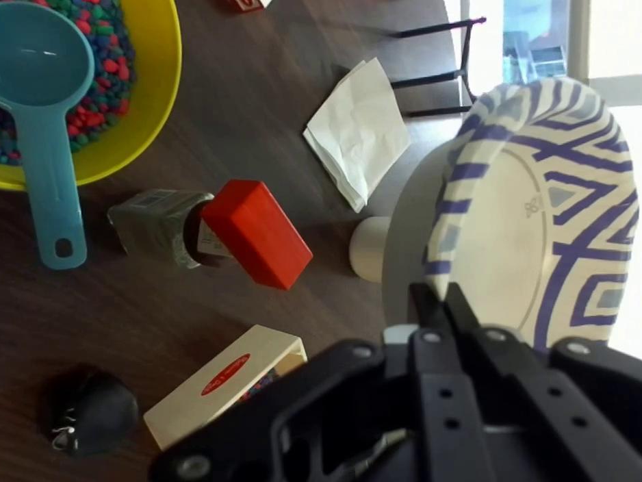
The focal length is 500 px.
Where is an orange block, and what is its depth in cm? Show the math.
Pixel: (245, 218)
Edges: (222, 189), (297, 277)
Size in pixels = √((297 − 222)² + (277 − 189)²) = 116 px
Real size ≈ 6.5 cm
Depth = focal length × real size ÷ size in pixels = 500 × 6.5 ÷ 116 = 28.0 cm
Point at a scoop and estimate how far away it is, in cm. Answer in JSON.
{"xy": [26, 60], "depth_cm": 28.0}
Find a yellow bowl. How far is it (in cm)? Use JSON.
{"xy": [105, 156], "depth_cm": 30.3}
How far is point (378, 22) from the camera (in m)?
0.59
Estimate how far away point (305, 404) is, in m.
0.10
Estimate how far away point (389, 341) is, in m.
0.13
